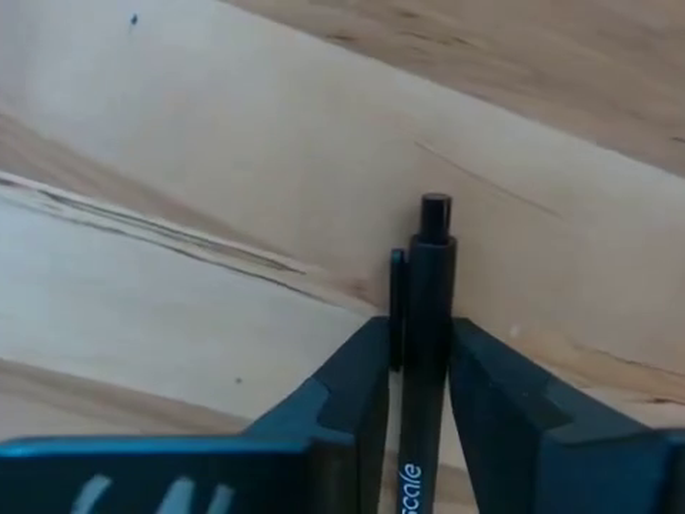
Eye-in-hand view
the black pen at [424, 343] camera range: 95 mm
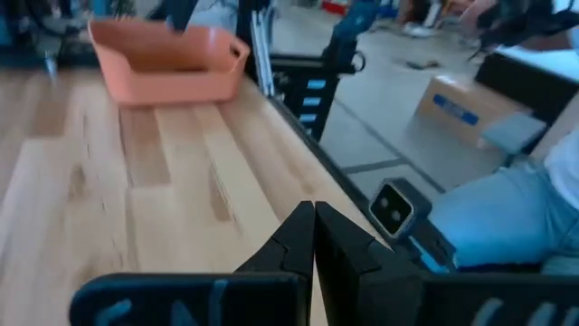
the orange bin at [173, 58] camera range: 493 mm
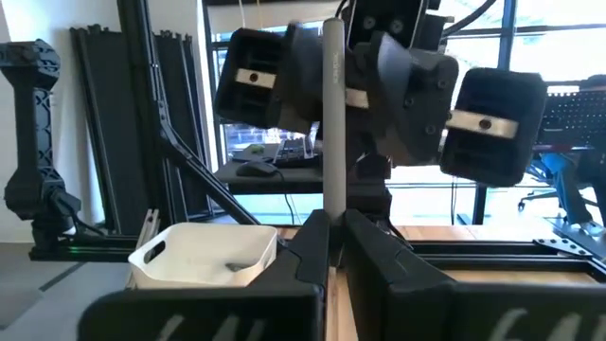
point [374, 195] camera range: 522 mm
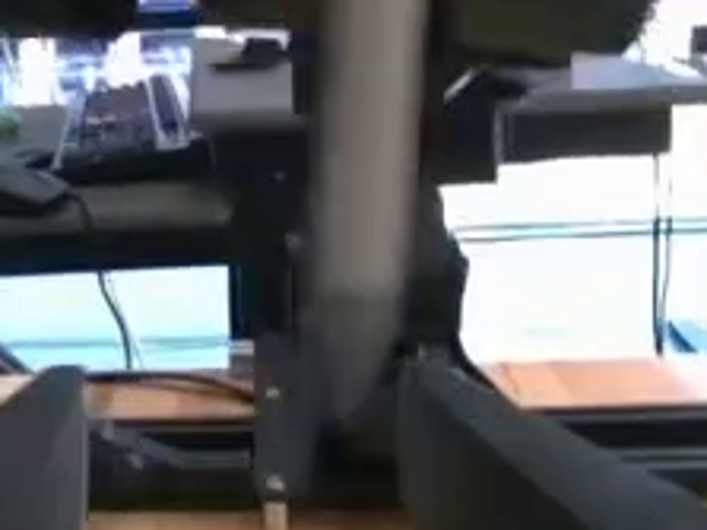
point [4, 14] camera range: 179 mm
